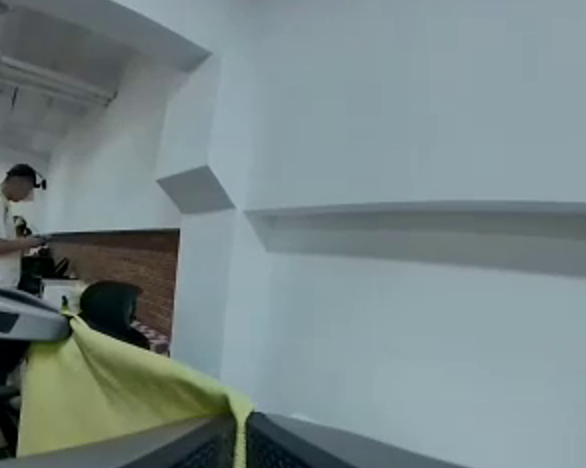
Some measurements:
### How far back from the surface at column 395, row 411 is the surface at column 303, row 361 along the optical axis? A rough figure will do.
The surface at column 303, row 361 is 24 centimeters farther back.

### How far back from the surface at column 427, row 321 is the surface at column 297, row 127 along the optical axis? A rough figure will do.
The surface at column 297, row 127 is 20 centimeters farther back.

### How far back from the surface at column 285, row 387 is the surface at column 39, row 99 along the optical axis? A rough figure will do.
The surface at column 39, row 99 is 177 centimeters farther back.

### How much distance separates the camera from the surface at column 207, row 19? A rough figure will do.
The depth is 115 centimeters.

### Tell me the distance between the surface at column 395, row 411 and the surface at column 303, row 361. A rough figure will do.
Looks like 38 centimeters.

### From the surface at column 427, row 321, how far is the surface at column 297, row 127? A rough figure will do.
77 centimeters

